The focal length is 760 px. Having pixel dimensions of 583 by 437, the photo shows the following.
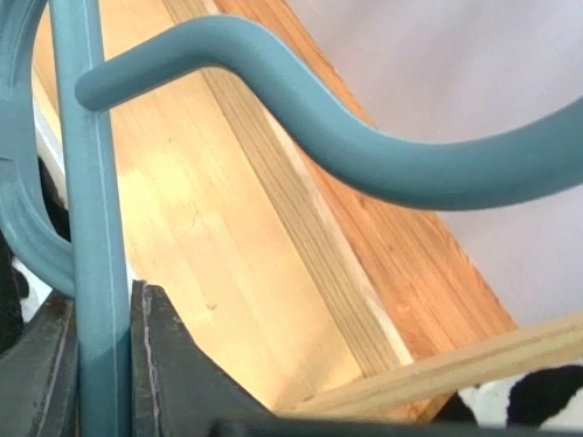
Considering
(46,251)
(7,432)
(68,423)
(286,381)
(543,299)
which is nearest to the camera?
(7,432)

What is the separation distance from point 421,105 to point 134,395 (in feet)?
2.548

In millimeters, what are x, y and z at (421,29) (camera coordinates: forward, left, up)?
(812, -124, 191)

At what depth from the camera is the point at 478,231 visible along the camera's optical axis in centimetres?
87.3

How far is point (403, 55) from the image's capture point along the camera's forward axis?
2.746 ft

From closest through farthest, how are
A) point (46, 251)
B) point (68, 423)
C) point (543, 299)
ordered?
point (68, 423) < point (46, 251) < point (543, 299)

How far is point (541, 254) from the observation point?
0.841 m

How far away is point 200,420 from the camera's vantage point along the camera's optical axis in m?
0.080

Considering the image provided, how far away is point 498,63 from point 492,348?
1.229 ft

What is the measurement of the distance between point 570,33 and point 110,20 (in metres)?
0.413

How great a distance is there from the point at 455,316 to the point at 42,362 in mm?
774

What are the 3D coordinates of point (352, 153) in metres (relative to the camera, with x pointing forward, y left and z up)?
(0.097, -0.007, 0.008)

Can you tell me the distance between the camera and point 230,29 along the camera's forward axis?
103 mm

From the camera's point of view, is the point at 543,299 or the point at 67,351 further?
the point at 543,299

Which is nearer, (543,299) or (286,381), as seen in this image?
(286,381)

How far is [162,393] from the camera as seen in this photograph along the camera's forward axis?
88 mm

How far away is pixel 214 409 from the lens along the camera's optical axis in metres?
0.084

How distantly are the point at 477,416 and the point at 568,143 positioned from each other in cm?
68.8

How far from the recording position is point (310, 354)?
699 millimetres

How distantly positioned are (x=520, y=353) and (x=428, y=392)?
3.02 inches

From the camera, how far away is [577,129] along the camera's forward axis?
8.5cm

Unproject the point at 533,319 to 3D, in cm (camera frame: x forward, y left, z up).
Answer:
(87.7, -24.4, -10.6)

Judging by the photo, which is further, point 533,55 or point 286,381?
point 533,55
